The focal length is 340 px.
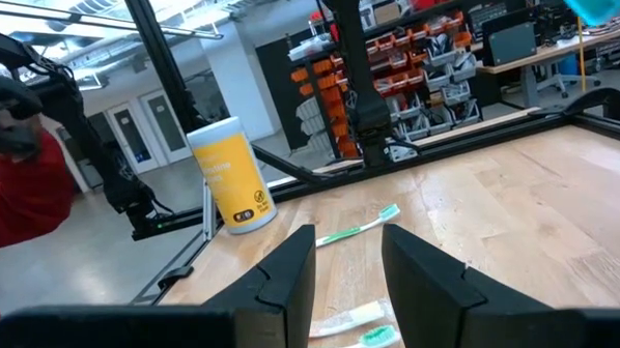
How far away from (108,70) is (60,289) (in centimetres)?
333.8

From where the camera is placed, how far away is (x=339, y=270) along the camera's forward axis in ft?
1.406

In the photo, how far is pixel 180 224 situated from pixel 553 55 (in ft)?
7.108

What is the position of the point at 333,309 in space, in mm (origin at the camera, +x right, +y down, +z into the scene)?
(26, 148, 362)

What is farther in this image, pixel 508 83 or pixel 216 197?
pixel 508 83

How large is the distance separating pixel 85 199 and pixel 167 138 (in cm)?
170.9

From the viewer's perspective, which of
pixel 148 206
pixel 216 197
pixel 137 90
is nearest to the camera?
pixel 216 197

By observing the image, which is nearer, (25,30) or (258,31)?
(25,30)

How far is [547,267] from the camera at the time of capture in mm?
311

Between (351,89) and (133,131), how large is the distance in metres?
5.250

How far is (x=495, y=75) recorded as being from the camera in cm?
224.8

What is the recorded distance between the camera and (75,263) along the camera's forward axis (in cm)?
354.0

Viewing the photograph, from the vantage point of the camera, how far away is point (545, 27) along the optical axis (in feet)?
6.902

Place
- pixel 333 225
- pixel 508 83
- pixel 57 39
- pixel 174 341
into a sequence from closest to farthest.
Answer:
pixel 174 341 < pixel 333 225 < pixel 508 83 < pixel 57 39

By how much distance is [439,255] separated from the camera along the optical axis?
0.080 metres

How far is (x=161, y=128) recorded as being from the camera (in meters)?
5.165

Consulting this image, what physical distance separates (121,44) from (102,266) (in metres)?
3.299

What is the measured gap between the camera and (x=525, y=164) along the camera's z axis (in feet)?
1.725

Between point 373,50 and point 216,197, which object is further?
point 373,50

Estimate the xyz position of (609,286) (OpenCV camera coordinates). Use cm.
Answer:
(25.1, 9.4, 27.1)

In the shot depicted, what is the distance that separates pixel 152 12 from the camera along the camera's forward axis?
0.673m

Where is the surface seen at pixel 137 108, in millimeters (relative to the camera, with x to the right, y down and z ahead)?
(-2609, -995, 5079)

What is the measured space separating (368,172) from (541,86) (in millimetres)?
3759
